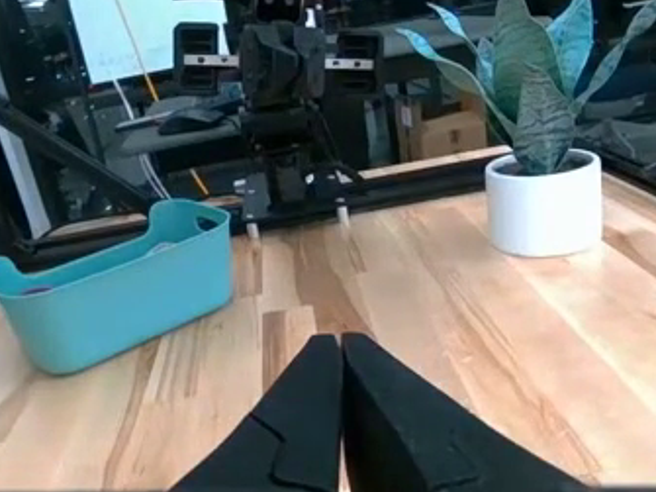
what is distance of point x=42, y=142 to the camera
27 inches.
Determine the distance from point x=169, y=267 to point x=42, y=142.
12 inches.
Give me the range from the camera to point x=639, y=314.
18 inches.
